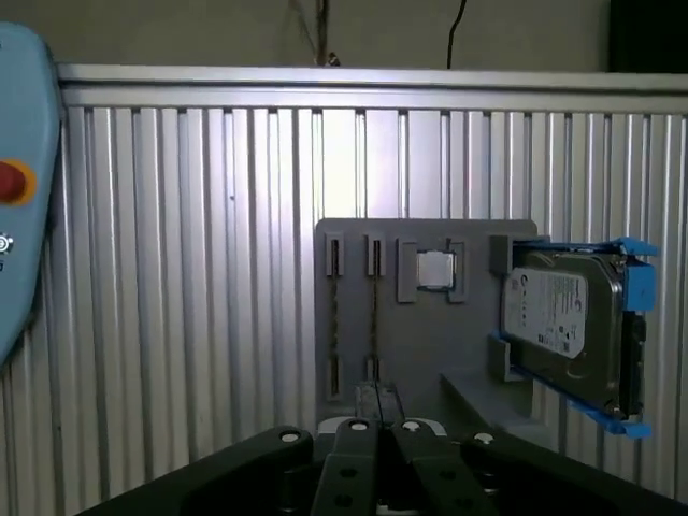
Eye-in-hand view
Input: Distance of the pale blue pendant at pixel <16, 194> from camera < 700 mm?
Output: yes
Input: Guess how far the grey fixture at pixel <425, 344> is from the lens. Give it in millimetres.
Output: 391 mm from the camera.
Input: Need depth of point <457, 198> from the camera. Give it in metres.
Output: Maybe 0.393 m.
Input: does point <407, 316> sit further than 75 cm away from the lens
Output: no
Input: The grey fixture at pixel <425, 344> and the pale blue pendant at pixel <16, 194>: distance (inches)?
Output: Estimated: 14.2 in.
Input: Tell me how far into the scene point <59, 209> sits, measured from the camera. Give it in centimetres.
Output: Approximately 36.8 cm.
